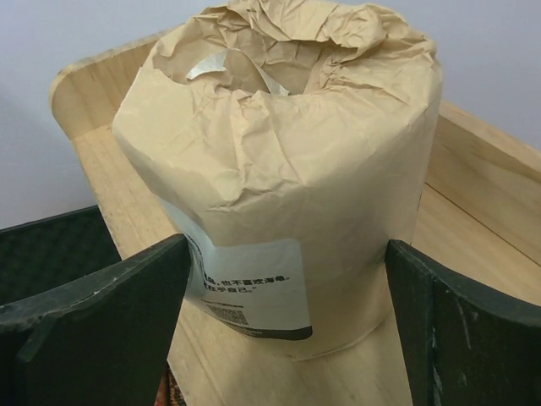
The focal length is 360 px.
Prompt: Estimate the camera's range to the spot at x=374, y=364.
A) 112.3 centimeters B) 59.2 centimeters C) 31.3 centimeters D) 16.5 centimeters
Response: D) 16.5 centimeters

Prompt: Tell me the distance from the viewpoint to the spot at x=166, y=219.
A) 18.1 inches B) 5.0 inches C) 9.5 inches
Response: C) 9.5 inches

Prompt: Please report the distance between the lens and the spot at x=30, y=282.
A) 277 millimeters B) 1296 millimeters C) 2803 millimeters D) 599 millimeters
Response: D) 599 millimeters

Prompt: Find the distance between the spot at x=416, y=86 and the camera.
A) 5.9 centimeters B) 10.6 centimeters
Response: B) 10.6 centimeters

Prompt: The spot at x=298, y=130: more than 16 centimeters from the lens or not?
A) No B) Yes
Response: A) No

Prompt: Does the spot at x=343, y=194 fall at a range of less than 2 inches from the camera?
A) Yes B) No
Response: B) No

